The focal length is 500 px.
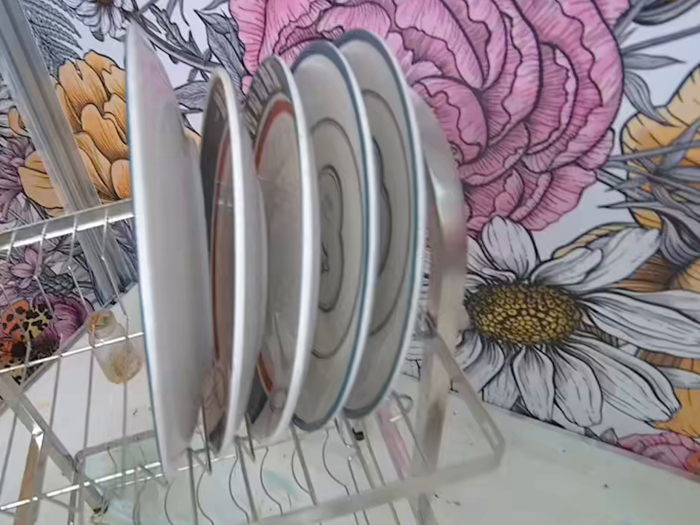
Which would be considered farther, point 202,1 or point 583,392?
point 583,392

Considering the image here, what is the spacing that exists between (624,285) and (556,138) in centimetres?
14.2

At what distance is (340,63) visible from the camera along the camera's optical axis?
204mm

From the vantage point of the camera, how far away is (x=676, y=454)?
0.562 meters

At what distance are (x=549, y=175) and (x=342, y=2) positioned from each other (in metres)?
0.217

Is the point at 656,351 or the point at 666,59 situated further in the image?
the point at 656,351

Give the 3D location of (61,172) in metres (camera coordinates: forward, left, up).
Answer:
(0.667, 0.416, 0.120)

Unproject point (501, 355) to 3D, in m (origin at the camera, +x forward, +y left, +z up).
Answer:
(0.581, -0.160, -0.100)

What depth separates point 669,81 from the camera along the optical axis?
39.3 cm

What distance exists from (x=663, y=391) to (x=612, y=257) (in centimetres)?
15.1

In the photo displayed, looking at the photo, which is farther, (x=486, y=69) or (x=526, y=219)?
(x=526, y=219)

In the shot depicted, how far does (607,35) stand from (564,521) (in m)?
0.404

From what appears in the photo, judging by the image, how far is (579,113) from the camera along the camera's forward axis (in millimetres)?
423

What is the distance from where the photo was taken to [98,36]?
1.809 feet

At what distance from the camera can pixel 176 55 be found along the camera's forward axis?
0.528 meters

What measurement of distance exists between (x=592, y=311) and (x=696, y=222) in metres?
0.108

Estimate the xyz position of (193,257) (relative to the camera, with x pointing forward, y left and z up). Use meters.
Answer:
(0.176, 0.059, 0.001)

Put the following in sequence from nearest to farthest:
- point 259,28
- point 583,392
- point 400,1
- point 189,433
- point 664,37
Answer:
point 189,433 < point 664,37 < point 400,1 < point 259,28 < point 583,392

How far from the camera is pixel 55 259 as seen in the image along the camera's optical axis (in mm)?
694

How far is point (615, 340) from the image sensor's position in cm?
51.8

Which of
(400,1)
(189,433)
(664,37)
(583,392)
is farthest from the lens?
(583,392)

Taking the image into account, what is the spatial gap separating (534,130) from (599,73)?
0.178 ft

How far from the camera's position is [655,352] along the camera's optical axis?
50.9cm
